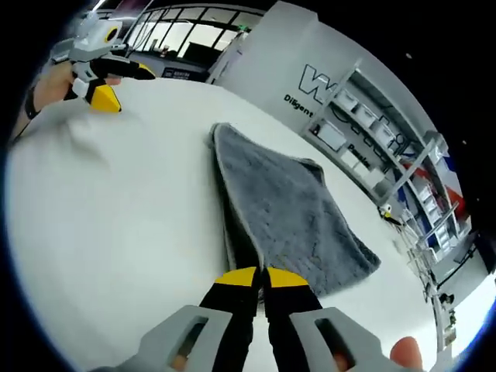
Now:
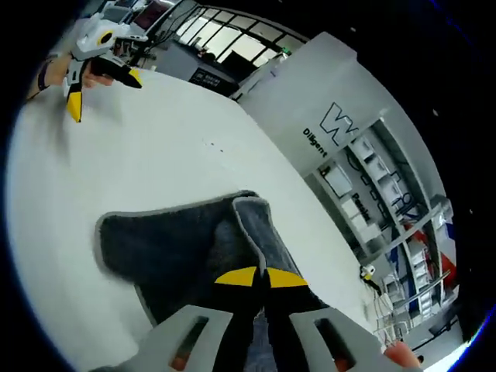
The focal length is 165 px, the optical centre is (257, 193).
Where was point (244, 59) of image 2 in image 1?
[205, 46]
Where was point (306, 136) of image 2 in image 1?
[288, 101]
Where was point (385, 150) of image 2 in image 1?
[368, 98]
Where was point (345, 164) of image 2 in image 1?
[333, 119]
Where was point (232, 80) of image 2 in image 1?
[202, 69]
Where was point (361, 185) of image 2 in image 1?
[354, 135]
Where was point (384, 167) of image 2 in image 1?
[371, 113]
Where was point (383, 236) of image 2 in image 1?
[387, 179]
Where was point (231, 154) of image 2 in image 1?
[247, 129]
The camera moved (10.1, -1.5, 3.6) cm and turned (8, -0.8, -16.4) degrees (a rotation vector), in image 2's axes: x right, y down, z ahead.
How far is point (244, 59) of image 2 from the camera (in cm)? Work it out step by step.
In image 1: (205, 46)
Lens distortion: too large to triangulate
Estimated depth ≈ 269.6 cm
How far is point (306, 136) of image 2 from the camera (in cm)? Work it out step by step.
In image 1: (288, 101)
Lens distortion: too large to triangulate
Estimated depth ≈ 237.1 cm
